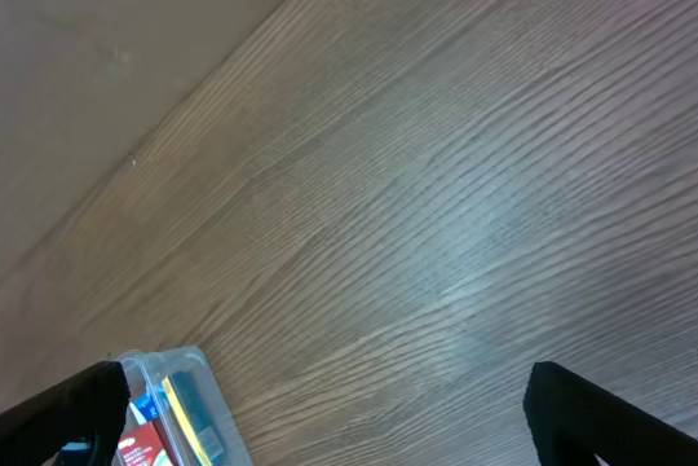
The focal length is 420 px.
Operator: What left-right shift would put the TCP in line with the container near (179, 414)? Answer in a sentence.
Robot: The left-right offset of the container near (179, 414) with respect to the end effector is 15.8 cm left.
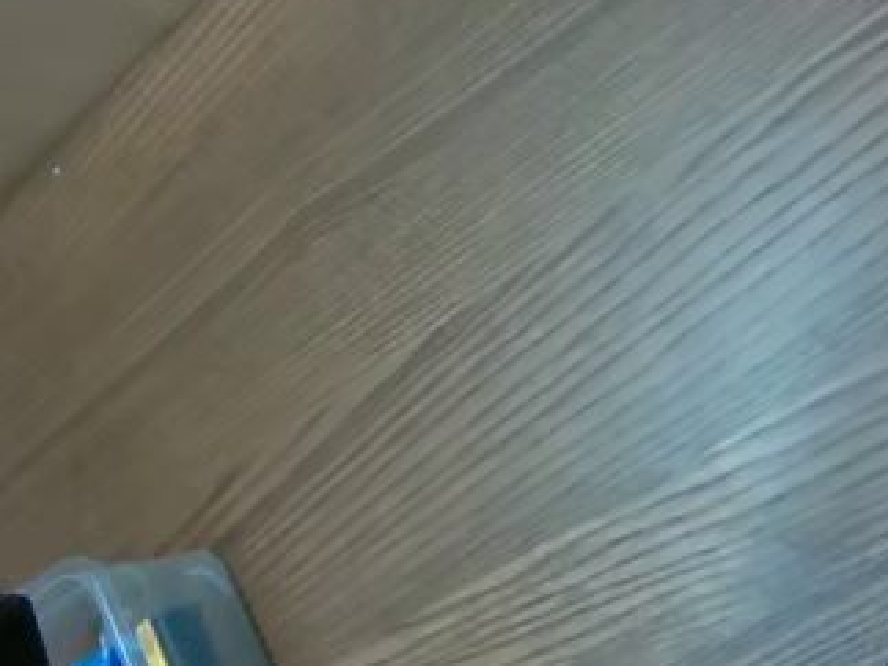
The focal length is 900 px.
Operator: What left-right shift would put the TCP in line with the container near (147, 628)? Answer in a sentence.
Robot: The left-right offset of the container near (147, 628) with respect to the end effector is 15.6 cm left.
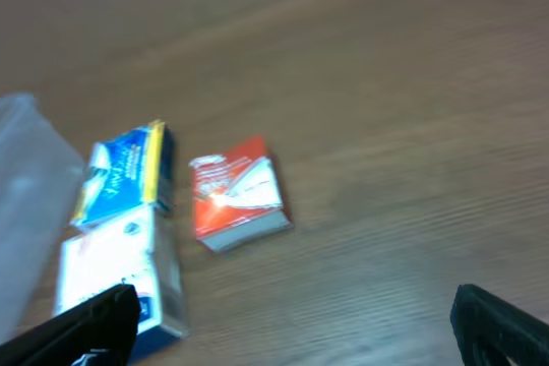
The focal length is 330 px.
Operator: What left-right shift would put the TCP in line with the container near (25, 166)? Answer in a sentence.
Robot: The left-right offset of the container near (25, 166) with respect to the end effector is 26.0 cm left.
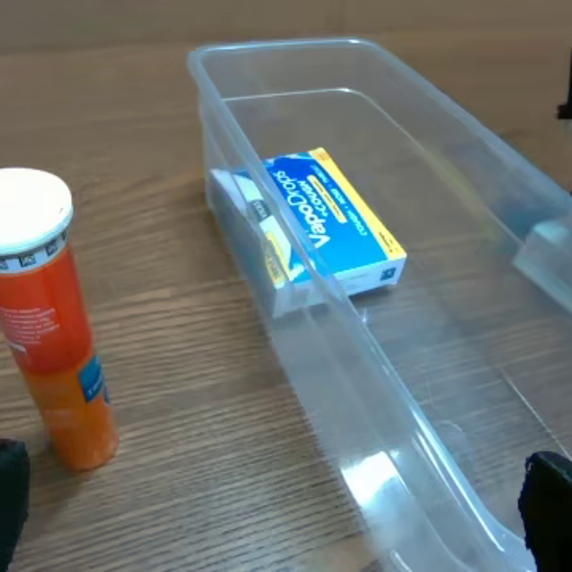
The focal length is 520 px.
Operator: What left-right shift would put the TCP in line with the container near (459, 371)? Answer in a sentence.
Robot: The left-right offset of the container near (459, 371) with respect to the end effector is 10.2 cm right.
